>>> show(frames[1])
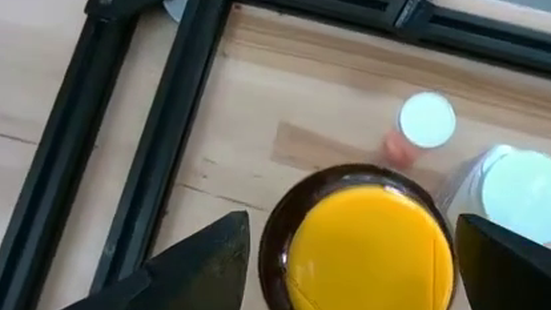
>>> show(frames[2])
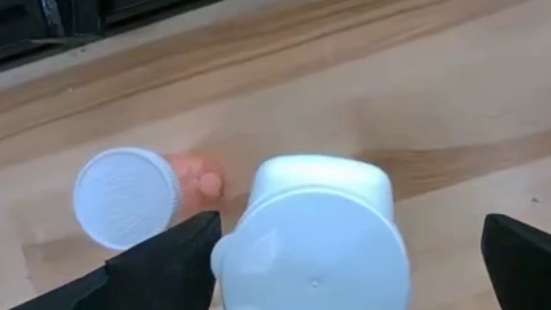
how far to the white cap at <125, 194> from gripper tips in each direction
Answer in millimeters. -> The move is 58 millimeters left, 11 millimeters up and 1 millimeter back.
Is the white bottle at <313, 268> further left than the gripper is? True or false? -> True
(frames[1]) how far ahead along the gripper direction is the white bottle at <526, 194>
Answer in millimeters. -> Estimated 62 millimeters.
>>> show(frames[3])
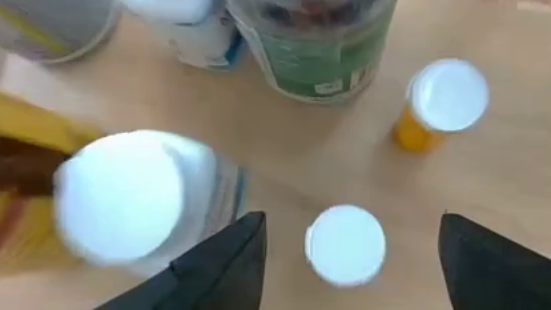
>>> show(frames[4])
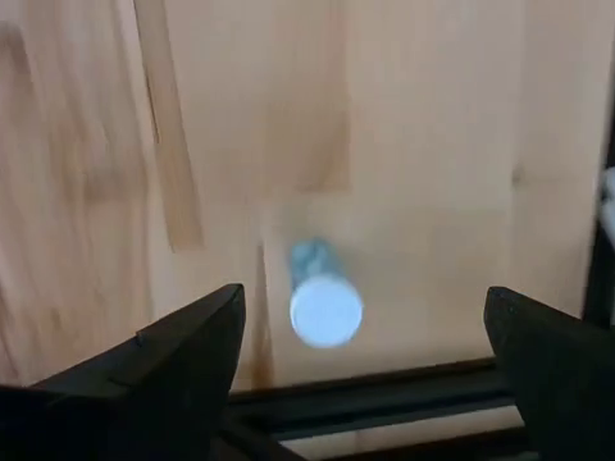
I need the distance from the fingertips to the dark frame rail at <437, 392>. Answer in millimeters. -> 150 millimeters in a straight line.
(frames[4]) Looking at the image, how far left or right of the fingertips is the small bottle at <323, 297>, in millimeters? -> Should be 15 millimeters left.
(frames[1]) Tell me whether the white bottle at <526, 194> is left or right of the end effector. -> Right, judging by the image.
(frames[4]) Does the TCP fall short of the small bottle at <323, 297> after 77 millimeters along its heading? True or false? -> False
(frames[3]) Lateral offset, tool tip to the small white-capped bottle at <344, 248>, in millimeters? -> Maybe 3 millimeters left.
